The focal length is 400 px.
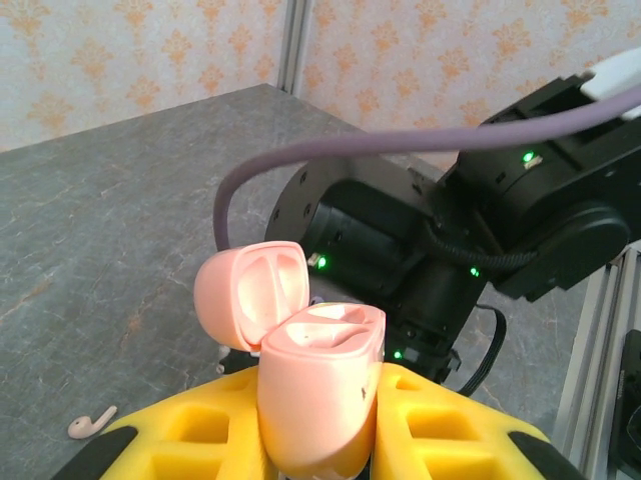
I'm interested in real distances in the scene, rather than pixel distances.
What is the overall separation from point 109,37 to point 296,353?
64.8cm

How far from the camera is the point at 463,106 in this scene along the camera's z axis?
69.3 cm

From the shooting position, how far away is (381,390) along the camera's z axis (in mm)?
78

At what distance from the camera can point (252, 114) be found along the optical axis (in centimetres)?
73.5

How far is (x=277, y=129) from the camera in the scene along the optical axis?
2.324ft

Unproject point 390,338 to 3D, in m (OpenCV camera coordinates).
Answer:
(0.039, 0.051, 0.207)

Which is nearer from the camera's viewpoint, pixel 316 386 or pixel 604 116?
pixel 316 386

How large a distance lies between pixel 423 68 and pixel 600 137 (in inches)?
24.19

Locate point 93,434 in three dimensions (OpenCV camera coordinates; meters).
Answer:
(-0.164, 0.143, 0.288)

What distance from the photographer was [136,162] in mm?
553

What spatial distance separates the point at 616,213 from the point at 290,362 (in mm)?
164

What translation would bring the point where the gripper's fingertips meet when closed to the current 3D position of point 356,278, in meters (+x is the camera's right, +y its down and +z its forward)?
(0.018, -0.017, 0.097)

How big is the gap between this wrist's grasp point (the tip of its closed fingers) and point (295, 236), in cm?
9.3

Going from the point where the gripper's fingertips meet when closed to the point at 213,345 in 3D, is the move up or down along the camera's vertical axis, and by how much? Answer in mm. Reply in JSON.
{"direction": "down", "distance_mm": 62}

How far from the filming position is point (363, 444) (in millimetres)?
69

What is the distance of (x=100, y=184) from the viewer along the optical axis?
503 mm

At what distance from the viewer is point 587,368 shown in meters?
0.427

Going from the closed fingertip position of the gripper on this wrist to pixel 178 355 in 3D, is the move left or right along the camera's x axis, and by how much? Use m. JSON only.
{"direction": "left", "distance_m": 0.123}

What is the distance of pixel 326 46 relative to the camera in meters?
0.810

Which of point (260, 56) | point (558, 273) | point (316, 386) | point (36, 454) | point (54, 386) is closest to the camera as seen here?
point (316, 386)

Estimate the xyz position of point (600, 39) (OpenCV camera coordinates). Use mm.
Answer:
(394, -279, 540)

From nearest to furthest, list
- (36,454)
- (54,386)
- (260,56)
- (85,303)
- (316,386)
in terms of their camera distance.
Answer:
(316,386) < (36,454) < (54,386) < (85,303) < (260,56)

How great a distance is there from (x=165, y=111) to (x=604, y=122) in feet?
2.202

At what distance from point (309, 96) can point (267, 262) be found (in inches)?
34.12

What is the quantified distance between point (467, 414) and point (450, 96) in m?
0.724

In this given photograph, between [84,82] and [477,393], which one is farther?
[84,82]

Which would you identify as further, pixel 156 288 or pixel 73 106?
pixel 73 106
